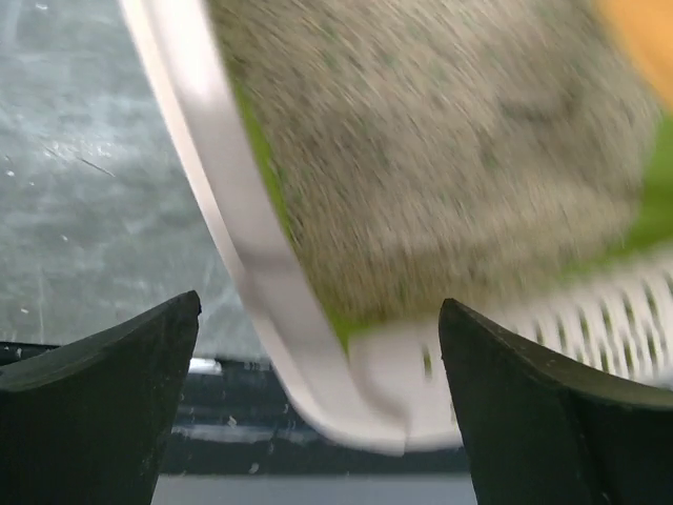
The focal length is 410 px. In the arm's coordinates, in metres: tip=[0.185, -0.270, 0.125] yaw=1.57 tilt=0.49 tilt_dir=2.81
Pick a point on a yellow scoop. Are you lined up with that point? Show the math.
Yellow scoop: at (641, 23)
Going straight down, the gripper lands at: (296, 211)
Error right in the picture ≈ 0.187 m
Error up in the picture ≈ 0.102 m
Picture right, in the arm's axes = (cos(yaw), sin(yaw)) = (cos(1.57), sin(1.57)) = (0.001, 1.000)
Picture up, in the arm's axes = (-sin(yaw), cos(yaw)) = (-1.000, 0.001)
Move = error right * picture right + error up * picture up = 0.187 * (0.001, 1.000) + 0.102 * (-1.000, 0.001) = (-0.102, 0.187) m
Goal = tip + move = (0.185, -0.270) + (-0.102, 0.187) = (0.083, -0.083) m
Distance to move = sqrt((-0.102)^2 + 0.187^2) = 0.213 m
Lined up (within 0.02 m)? 0.213 >= 0.02, so no
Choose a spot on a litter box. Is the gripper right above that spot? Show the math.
Litter box: at (372, 394)
Going straight down, the gripper lands at: (296, 211)
Error right in the picture ≈ 0.028 m
Error up in the picture ≈ -0.064 m
Picture right, in the arm's axes = (cos(yaw), sin(yaw)) = (cos(1.57), sin(1.57)) = (0.001, 1.000)
Picture up, in the arm's axes = (-sin(yaw), cos(yaw)) = (-1.000, 0.001)
Move = error right * picture right + error up * picture up = 0.028 * (0.001, 1.000) + (-0.064) * (-1.000, 0.001) = (0.064, 0.028) m
Goal = tip + move = (0.185, -0.270) + (0.064, 0.028) = (0.249, -0.242) m
Distance to move = sqrt(0.064^2 + 0.028^2) = 0.070 m
Lined up (within 0.02 m)? 0.070 >= 0.02, so no
